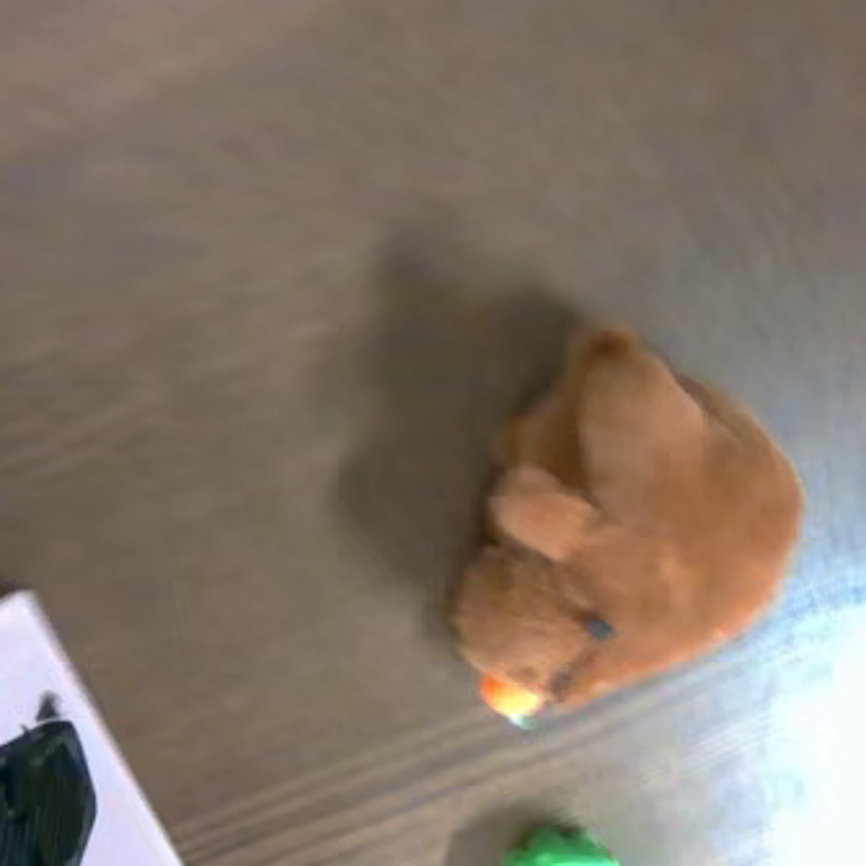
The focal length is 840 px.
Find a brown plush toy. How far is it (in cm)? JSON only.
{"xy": [644, 505], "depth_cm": 22.2}
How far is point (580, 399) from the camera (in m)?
0.239
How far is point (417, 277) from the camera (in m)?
0.286
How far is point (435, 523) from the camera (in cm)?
29.6
